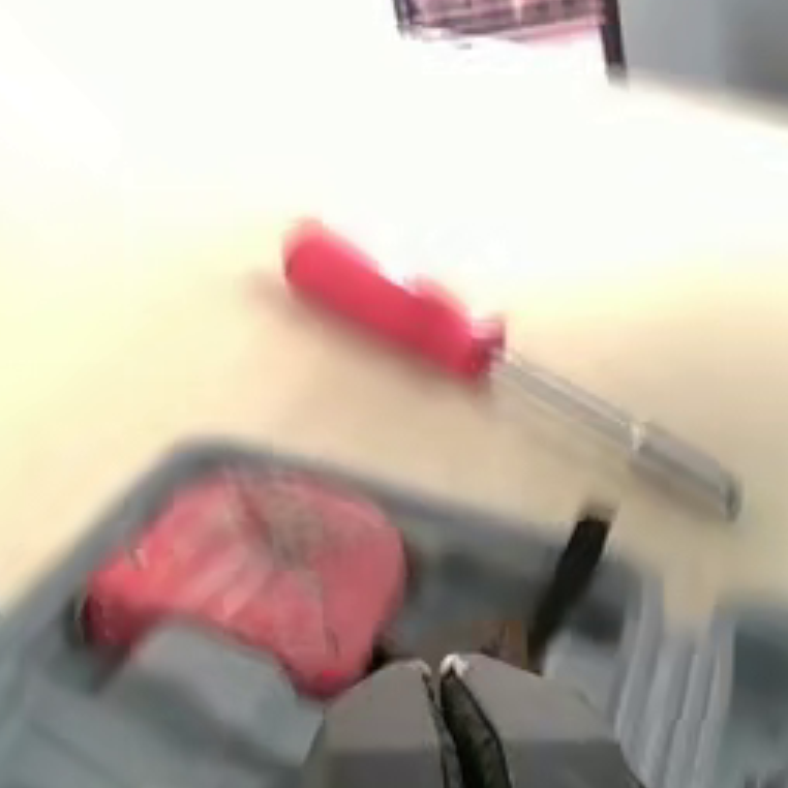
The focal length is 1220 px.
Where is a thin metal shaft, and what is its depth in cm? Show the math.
Location: (656, 454)
Endpoints: (496, 366), (740, 497)
Span in pixels = √((740 − 496)² + (497 − 366)²) = 277 px
Real span ≈ 8.2 cm
Depth = focal length × real span ÷ span in pixels = 1220 × 8.2 ÷ 277 = 36.1 cm
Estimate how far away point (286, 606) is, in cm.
24.6
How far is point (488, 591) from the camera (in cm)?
26.9
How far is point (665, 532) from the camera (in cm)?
31.1
